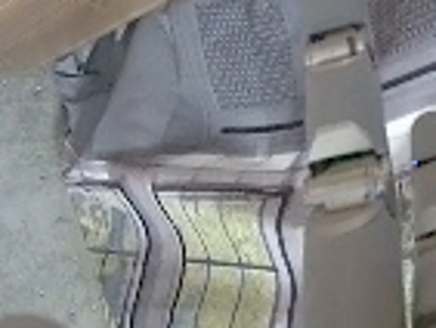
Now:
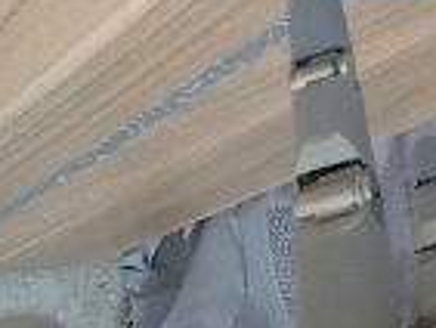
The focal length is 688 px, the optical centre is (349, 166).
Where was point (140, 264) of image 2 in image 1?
[74, 70]
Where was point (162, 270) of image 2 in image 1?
[96, 75]
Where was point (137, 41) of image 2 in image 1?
out of view
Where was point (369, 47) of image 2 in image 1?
out of view
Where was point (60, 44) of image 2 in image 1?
out of view
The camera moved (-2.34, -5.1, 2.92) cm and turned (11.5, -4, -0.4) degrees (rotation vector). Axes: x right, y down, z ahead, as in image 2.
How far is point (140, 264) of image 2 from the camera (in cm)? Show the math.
Match in image 1: (74, 70)
Lens distortion: small, but non-square pixels can throw off triangulation
Depth ~ 91.1 cm
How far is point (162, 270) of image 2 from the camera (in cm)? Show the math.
Match in image 1: (96, 75)
Lens distortion: small, but non-square pixels can throw off triangulation
Depth ~ 88.6 cm
